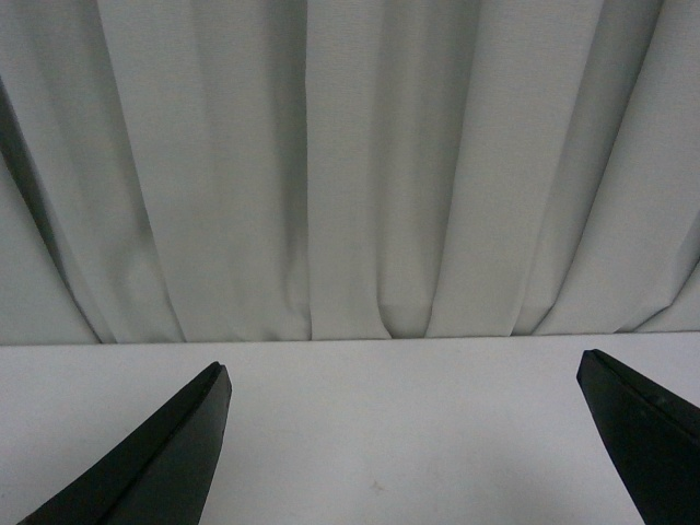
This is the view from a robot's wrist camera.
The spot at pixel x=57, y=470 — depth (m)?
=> 0.358 m.
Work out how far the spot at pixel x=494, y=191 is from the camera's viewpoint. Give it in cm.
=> 35.8 cm.
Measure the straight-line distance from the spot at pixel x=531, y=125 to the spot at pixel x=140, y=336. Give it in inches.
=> 17.4 in.
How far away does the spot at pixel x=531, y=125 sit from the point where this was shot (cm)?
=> 32.7 cm.
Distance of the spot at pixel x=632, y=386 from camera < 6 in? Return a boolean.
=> True
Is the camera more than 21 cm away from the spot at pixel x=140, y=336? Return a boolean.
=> True
